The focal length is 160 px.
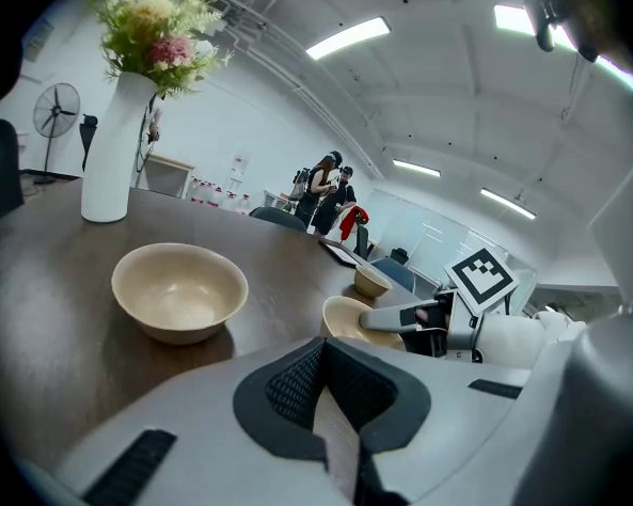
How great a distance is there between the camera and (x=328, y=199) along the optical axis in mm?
2630

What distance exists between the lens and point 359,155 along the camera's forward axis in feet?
12.737

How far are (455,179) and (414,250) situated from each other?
233.8 cm

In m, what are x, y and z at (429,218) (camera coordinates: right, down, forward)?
(3.030, -0.957, 3.760)

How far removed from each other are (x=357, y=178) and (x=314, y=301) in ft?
16.281

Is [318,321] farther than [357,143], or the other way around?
[357,143]

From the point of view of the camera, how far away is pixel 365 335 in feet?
0.669

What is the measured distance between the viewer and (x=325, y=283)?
0.359m

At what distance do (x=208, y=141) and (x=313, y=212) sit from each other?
2161 mm

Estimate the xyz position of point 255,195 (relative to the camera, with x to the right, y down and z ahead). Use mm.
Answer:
(-1205, -1137, 3018)

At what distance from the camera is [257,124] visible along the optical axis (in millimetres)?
2368

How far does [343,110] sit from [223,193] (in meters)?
3.131

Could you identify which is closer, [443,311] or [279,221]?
[443,311]

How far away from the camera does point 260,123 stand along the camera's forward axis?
7.842 ft

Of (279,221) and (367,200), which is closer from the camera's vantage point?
(279,221)

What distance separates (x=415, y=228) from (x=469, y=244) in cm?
144.6

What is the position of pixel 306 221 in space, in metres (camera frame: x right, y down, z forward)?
(-0.116, -0.380, 1.922)

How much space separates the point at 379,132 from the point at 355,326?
5175 millimetres

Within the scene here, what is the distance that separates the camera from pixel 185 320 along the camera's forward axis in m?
0.122

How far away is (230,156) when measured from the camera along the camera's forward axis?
93.78 inches

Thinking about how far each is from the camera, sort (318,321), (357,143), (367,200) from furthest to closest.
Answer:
(367,200) > (357,143) > (318,321)

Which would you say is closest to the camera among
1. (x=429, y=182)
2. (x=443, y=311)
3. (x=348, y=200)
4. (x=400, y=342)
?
(x=443, y=311)

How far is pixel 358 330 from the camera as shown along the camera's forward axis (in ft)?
0.699
